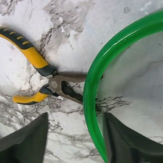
end effector lateral offset to the yellow-handled pliers at pixel <32, 52> - left 5.1 cm
distance from camera to the yellow-handled pliers at pixel <32, 52> - 18.4 cm
